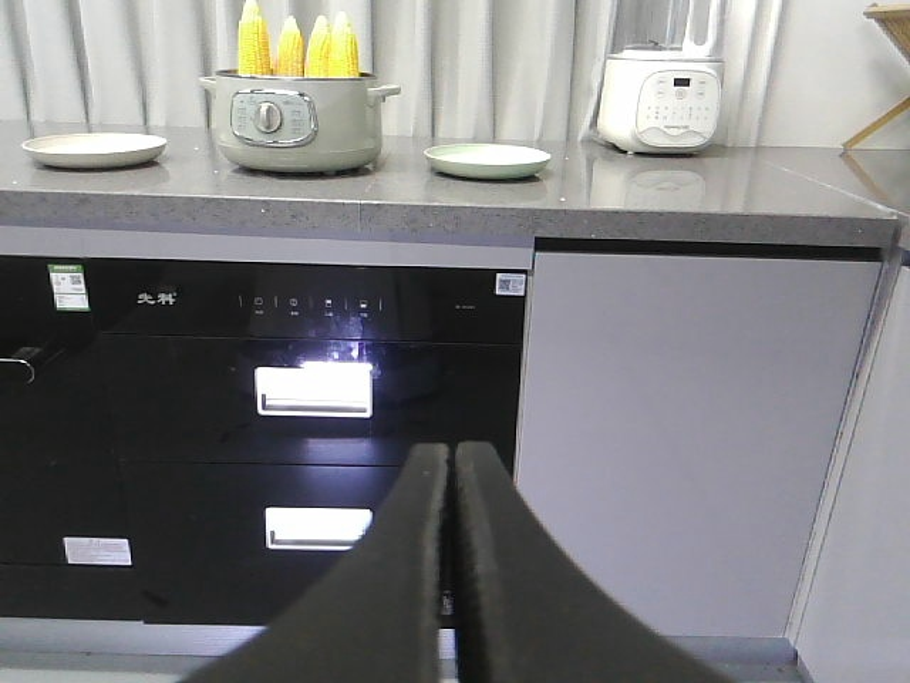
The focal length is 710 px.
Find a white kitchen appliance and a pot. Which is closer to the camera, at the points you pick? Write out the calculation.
White kitchen appliance: at (664, 64), depth ~ 124.7 cm
Pot: at (286, 124), depth ~ 96.9 cm
Compare the depths: 96.9 < 124.7
Closer: pot
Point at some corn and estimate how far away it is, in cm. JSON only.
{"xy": [253, 56], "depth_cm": 106.5}
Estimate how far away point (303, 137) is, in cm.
97.9
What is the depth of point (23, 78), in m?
1.486
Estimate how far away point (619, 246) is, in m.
0.928
